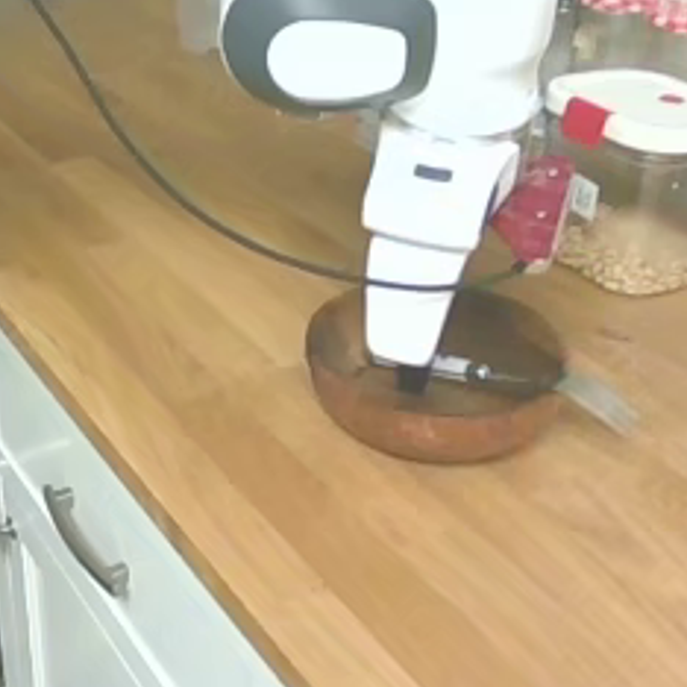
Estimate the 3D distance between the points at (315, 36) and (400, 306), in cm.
15.7
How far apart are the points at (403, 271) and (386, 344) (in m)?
0.048
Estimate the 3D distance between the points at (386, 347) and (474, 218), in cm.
9.2
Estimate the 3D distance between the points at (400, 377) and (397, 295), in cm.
14.6
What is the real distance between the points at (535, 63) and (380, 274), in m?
0.137
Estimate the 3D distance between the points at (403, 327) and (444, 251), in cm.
4.9
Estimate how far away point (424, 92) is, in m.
0.597
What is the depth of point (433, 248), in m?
0.609
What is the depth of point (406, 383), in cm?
75.7
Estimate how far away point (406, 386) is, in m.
0.760
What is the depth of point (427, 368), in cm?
73.8
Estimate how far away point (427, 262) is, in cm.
61.3
